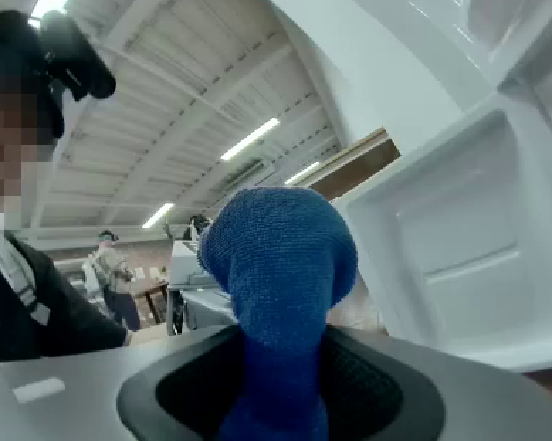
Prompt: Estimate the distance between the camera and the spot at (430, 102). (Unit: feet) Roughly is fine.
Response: 1 ft

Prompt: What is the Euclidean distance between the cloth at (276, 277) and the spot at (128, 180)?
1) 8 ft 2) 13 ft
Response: 2

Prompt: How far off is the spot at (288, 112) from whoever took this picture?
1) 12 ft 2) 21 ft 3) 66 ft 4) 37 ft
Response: 1

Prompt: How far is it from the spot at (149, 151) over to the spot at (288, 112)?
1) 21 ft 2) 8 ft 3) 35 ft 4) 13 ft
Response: 2

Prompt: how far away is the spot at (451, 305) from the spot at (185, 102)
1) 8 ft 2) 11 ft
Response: 2

